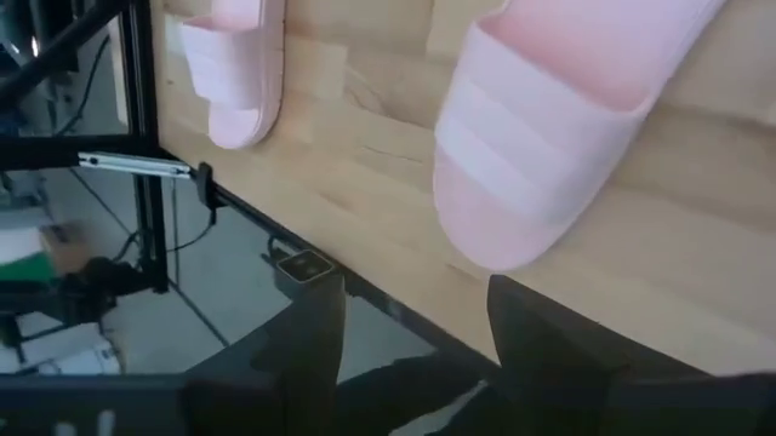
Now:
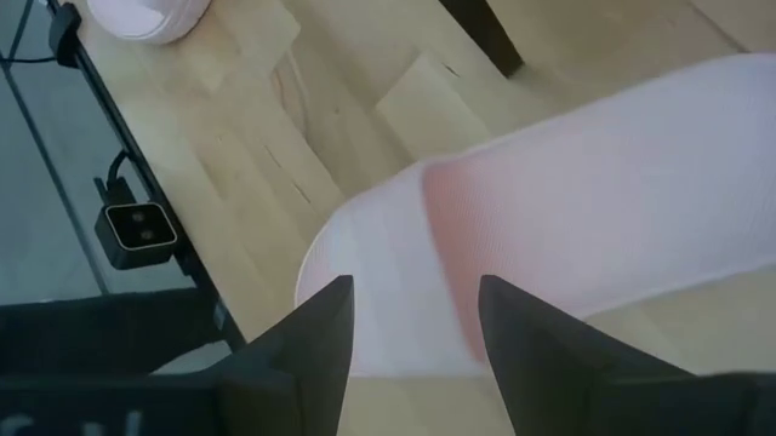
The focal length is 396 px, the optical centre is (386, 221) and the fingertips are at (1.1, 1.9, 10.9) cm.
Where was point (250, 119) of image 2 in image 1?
[345, 137]
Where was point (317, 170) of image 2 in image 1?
[410, 131]
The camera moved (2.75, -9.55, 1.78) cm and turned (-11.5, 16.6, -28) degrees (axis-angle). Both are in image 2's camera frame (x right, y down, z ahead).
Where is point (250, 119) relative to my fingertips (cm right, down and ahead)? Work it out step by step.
Match in image 1: (345, 137)
Lens distortion: small
Corrected for the turn = (345, 137) rotated by (11.5, -16.6, 28) degrees = (292, 3)
Shift in y = 3 - 119 = -116 px
Pixels from centre = 3 - 221 = -218 px
Depth = (focal length · move down - pixels from centre · move ahead) / shift = (396 · (-9.55) - (-218) · 1.78) / (-116) = (-3781.8 - (-388.04)) / (-116) = -3393.76 / (-116) = 29.3 cm
Right of the camera = (x - centre x) · depth / focal length = (250 - 386) · 29.3 / 396 = -10.1 cm
Down from the camera = (y - centre y) · depth / focal length = (119 - 221) · 29.3 / 396 = -7.5 cm
Offset = (right, down, depth) - fingertips = (-10.1, -7.5, 29.3) - (1.1, 1.9, 10.9) = (-11.2, -9.4, 18.4) cm
Between the fingers? no
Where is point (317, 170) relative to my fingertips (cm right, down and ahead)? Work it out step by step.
Match in image 1: (410, 131)
Lens distortion: small
Corrected for the turn = (410, 131) rotated by (11.5, -16.6, 28) degrees = (359, 39)
Shift in y = 39 - 170 = -131 px
Pixels from centre = 39 - 221 = -182 px
Depth = (focal length · move down - pixels from centre · move ahead) / shift = (396 · (-9.55) - (-182) · 1.78) / (-131) = (-3781.8 - (-323.96)) / (-131) = -3457.84 / (-131) = 26.4 cm
Right of the camera = (x - centre x) · depth / focal length = (317 - 386) · 26.4 / 396 = -4.6 cm
Down from the camera = (y - centre y) · depth / focal length = (170 - 221) · 26.4 / 396 = -3.4 cm
Offset = (right, down, depth) - fingertips = (-4.6, -3.4, 26.4) - (1.1, 1.9, 10.9) = (-5.7, -5.3, 15.5) cm
Between the fingers? no
